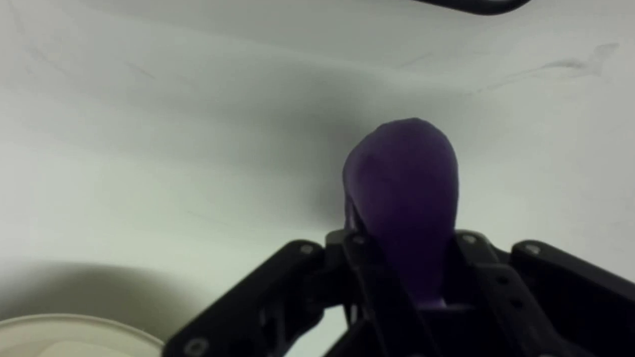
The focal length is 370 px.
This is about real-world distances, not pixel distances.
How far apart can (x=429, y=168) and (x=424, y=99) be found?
0.268 feet

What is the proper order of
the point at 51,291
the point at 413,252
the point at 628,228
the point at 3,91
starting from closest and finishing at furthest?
the point at 413,252
the point at 3,91
the point at 51,291
the point at 628,228

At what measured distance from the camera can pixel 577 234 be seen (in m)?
0.235

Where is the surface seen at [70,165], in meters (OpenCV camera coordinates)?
(-0.131, -0.007, 0.197)

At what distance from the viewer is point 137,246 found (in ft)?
0.692

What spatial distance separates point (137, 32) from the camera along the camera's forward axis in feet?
0.607

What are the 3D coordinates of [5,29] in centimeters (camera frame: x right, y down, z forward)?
(-15.0, -7.2, 18.0)

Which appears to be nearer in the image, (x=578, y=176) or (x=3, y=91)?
(x=3, y=91)

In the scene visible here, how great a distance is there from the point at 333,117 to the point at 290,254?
105 millimetres

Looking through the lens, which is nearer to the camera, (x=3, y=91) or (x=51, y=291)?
(x=3, y=91)

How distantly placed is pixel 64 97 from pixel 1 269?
4.10 inches

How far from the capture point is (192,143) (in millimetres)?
200

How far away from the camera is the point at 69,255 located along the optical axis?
0.209 m

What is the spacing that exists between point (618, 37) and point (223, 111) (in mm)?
225

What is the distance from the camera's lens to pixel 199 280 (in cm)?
21.9

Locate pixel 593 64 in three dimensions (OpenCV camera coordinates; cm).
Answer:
(15.8, -6.5, 21.0)

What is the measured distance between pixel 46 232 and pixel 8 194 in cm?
2.7

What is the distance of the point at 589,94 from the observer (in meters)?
0.214

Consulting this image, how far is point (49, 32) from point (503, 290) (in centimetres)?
22.2

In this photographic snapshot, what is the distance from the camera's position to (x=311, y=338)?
0.778 feet

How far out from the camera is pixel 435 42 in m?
0.199

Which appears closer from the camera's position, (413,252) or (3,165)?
(413,252)

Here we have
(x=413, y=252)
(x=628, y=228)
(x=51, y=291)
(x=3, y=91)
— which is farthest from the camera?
(x=628, y=228)
